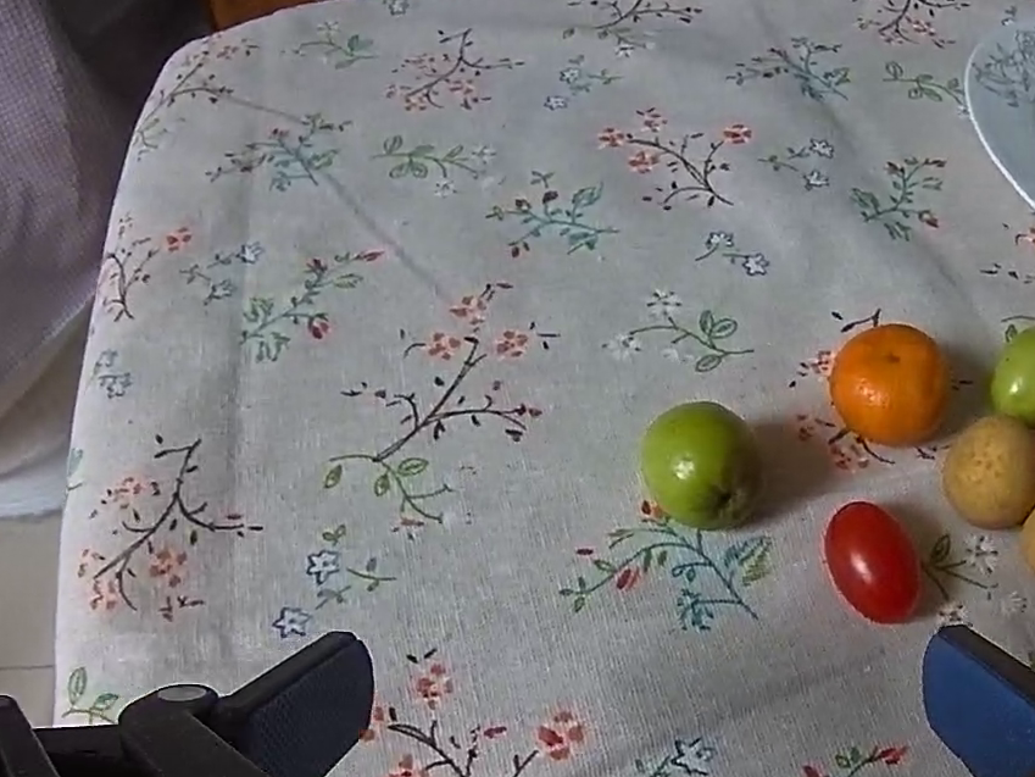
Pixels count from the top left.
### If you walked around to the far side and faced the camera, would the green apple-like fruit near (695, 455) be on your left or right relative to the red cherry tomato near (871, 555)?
right

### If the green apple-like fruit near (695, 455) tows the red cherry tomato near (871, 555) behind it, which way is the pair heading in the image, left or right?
left

